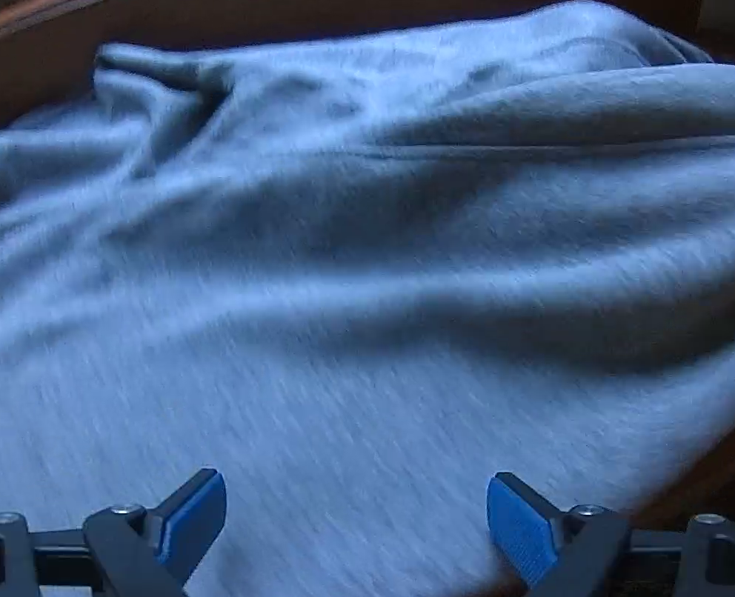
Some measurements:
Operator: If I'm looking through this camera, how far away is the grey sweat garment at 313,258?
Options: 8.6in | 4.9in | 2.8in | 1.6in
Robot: 8.6in
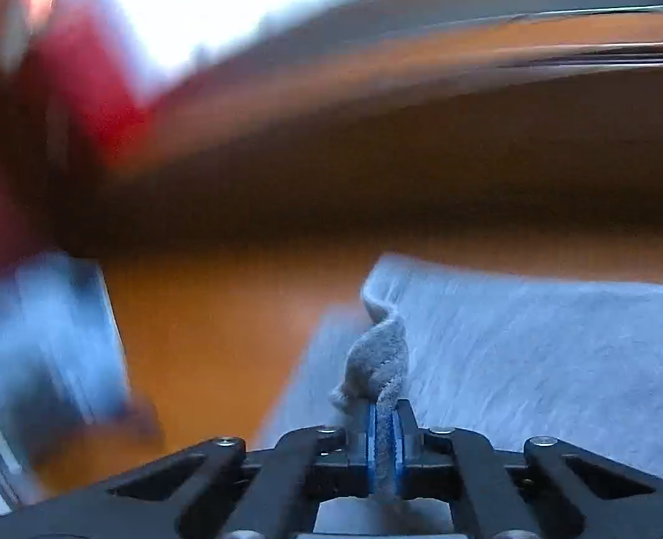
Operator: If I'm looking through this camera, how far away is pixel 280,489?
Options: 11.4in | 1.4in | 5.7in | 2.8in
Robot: 2.8in
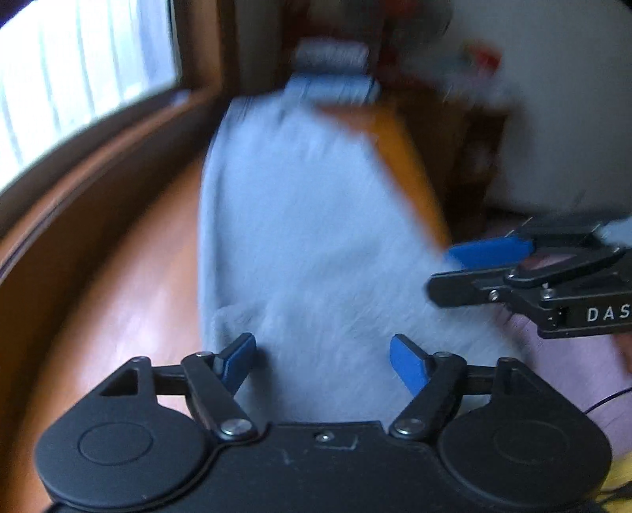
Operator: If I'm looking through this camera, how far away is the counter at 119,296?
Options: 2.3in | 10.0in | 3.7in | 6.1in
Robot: 10.0in
